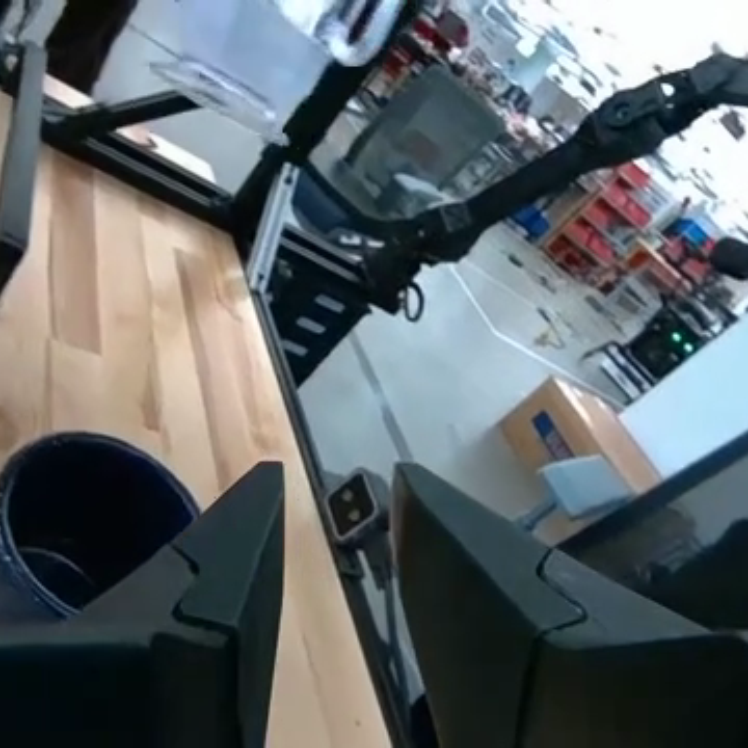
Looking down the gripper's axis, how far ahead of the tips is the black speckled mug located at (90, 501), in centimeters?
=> 20.0 centimeters
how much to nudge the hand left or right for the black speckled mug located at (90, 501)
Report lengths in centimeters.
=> left 11.0 centimeters
